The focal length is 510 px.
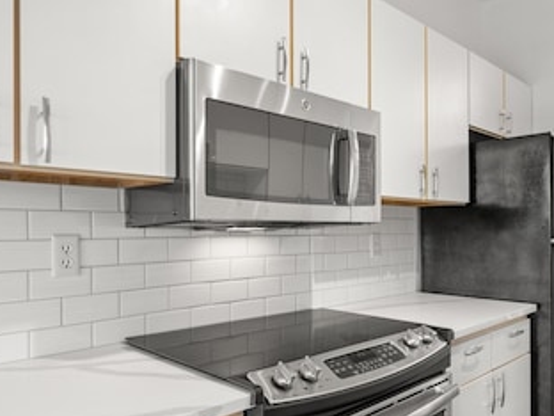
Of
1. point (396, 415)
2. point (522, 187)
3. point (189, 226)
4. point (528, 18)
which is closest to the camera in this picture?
point (396, 415)

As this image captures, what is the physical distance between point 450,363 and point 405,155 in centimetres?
87

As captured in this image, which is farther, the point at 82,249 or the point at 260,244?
the point at 260,244

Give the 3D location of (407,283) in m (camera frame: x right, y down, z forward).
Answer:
(0.72, 0.41, 2.66)

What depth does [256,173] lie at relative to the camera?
1.51 m

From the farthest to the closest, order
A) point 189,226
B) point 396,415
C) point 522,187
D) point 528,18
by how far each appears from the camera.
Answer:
point 528,18
point 522,187
point 189,226
point 396,415

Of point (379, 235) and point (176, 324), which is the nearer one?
point (176, 324)

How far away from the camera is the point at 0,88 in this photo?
1.16 meters

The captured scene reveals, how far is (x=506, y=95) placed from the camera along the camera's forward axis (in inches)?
110

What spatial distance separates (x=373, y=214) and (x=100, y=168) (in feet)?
3.17

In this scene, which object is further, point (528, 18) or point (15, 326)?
point (528, 18)

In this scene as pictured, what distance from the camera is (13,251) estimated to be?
146 cm

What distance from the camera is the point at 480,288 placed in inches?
95.9

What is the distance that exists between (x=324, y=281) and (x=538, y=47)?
2.15 metres

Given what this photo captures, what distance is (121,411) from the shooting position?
1.02 metres

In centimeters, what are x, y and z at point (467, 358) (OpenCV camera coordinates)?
(72, 56, 180)

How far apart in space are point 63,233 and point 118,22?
612 mm

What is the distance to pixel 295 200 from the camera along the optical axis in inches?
63.3

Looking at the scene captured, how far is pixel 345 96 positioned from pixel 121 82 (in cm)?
83

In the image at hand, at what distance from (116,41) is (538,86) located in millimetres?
2710

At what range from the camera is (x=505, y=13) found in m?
3.30

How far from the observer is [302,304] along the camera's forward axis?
7.06 ft

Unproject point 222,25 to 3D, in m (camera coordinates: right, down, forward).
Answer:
(-0.14, -0.52, 1.53)
